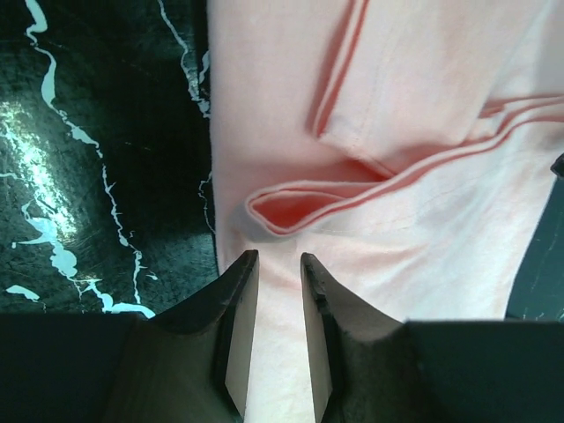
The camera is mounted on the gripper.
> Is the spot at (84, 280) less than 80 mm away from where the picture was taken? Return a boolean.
false
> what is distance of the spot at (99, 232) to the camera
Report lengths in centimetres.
13.5 cm
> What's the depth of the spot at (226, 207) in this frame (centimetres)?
14.7 cm
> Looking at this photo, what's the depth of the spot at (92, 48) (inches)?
4.2 in
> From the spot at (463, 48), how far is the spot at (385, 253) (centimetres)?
10.0 cm
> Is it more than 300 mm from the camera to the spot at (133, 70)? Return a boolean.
false
